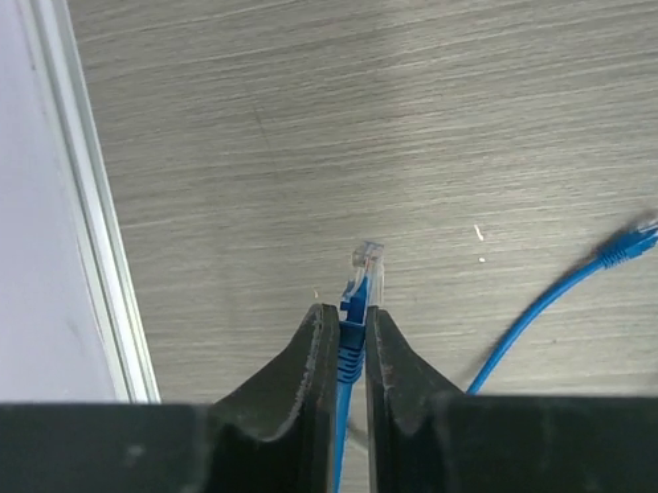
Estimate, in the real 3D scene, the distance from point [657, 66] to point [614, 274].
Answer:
I'd say 12.0cm.
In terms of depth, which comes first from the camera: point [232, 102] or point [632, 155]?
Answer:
Point [632, 155] is closest.
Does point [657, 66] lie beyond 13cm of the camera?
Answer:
yes
